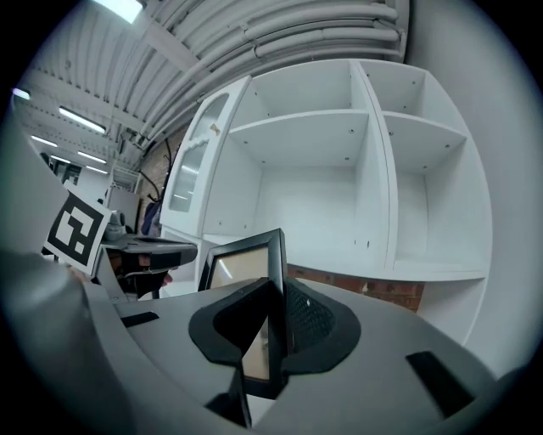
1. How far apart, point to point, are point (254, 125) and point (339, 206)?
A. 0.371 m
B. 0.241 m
A. 0.371 m
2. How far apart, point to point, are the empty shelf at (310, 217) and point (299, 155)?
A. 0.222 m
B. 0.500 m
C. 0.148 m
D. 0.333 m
A. 0.222 m
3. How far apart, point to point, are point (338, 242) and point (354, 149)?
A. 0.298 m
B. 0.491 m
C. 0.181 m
A. 0.298 m
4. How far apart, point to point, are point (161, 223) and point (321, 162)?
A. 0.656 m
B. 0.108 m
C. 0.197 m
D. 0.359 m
A. 0.656 m
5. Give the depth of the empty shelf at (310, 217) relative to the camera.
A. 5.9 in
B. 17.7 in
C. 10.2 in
B. 17.7 in
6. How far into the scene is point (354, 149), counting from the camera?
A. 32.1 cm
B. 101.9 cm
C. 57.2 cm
A. 32.1 cm
